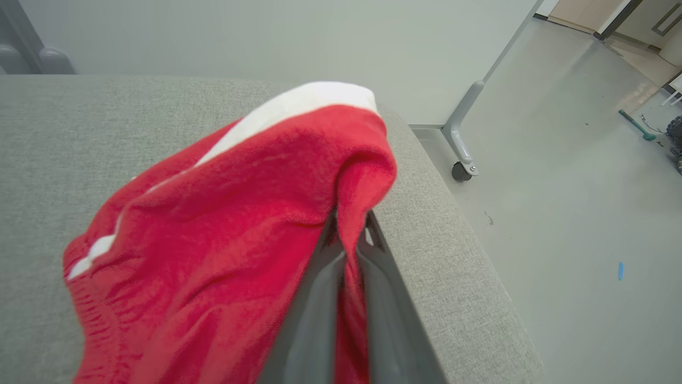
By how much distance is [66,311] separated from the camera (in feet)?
0.41

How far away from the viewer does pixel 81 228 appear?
150 millimetres

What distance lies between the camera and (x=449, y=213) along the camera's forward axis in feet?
0.80

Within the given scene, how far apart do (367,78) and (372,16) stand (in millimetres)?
140

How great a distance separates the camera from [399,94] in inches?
27.99

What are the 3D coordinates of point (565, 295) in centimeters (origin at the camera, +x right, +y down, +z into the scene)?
(55.8, 25.7, 62.8)

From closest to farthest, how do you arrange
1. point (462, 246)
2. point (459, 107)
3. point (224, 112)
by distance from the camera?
point (462, 246)
point (224, 112)
point (459, 107)

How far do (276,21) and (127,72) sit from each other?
299 millimetres

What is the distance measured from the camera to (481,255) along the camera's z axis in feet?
0.72

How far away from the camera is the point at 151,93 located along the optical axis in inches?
9.41

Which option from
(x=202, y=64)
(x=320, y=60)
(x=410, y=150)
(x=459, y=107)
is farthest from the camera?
(x=459, y=107)

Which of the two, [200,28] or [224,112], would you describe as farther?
[200,28]

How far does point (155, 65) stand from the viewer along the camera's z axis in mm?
486

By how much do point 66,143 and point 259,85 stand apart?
17.7 cm

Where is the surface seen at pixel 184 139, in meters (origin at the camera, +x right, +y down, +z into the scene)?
(-0.126, -0.042, 0.211)

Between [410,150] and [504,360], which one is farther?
[410,150]

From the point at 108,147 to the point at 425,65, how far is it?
0.67 meters

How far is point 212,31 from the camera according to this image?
46.6cm

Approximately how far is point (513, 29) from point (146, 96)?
785mm

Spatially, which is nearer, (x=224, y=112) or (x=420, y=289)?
(x=420, y=289)

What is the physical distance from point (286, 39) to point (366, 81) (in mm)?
220

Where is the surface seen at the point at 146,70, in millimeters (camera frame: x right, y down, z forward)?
(-364, -230, 484)

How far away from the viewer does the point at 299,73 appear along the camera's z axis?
579 mm
